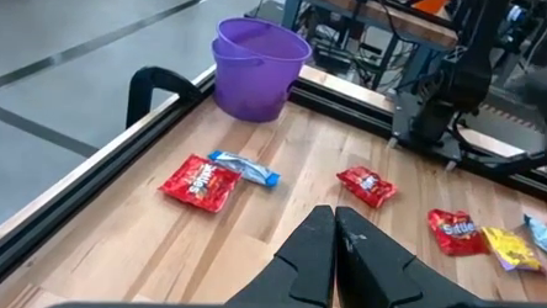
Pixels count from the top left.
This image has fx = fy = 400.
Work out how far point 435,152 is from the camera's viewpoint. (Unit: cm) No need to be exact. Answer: 66 cm
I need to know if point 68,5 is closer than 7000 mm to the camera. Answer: Yes
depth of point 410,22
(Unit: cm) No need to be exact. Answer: 156 cm
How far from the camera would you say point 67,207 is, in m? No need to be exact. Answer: 0.39 m
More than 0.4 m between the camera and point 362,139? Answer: Yes
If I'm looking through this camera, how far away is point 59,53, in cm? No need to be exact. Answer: 237 cm
